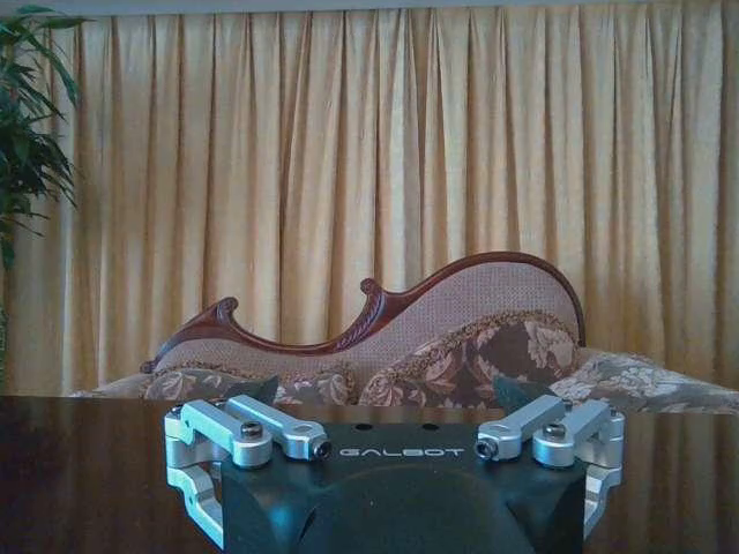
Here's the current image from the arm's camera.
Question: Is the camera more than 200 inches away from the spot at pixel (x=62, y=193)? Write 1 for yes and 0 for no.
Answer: 0

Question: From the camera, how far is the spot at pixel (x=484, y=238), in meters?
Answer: The depth is 2.308 meters.

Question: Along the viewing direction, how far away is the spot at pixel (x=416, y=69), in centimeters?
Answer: Estimated at 231.2 centimeters.

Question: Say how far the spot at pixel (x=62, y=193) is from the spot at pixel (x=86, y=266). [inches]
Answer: approx 15.2 inches

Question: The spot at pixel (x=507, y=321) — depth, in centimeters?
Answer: About 147.7 centimeters.

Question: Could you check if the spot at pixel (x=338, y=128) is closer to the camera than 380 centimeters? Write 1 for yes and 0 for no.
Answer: 1

